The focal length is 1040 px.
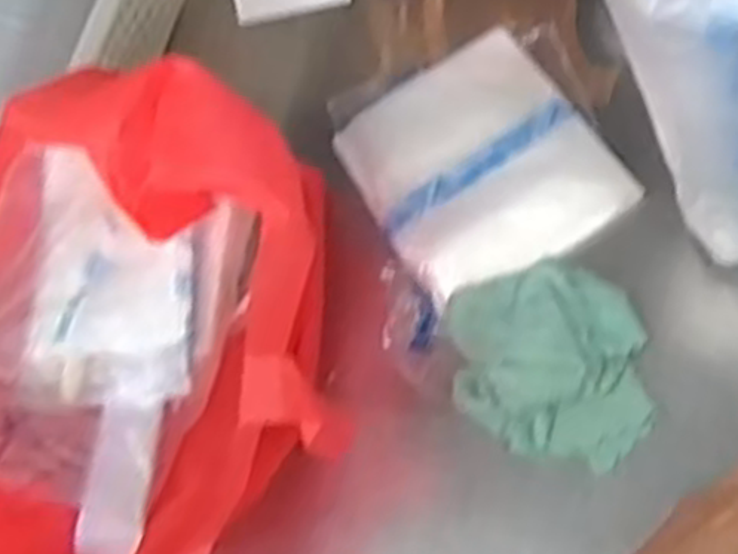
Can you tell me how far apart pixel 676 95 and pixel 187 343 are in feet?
0.899

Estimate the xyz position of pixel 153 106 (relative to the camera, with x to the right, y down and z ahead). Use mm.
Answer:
(-99, -87, 559)

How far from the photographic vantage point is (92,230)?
0.585m

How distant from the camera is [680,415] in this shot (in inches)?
22.90

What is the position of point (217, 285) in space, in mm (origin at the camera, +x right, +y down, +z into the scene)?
(-70, 2, 583)

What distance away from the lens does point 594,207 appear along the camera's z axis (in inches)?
24.73

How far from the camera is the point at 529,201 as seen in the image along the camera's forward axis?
64.1 centimetres

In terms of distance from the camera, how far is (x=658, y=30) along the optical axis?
0.401 meters

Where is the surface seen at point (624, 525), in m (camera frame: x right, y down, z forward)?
(0.143, 0.138, 0.578)

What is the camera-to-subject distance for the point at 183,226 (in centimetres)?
56.9

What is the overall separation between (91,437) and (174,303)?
0.070 meters

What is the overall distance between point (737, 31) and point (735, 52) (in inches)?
0.42

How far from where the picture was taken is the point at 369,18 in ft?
2.439

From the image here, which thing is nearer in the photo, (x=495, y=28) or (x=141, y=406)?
(x=141, y=406)

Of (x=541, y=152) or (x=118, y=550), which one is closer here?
(x=118, y=550)

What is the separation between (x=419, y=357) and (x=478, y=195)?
105mm

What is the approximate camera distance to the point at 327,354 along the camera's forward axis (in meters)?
0.678

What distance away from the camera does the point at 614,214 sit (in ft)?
2.047

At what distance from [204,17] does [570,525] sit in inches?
17.83

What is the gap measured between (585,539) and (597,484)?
2.9 cm

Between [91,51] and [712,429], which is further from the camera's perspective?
[91,51]
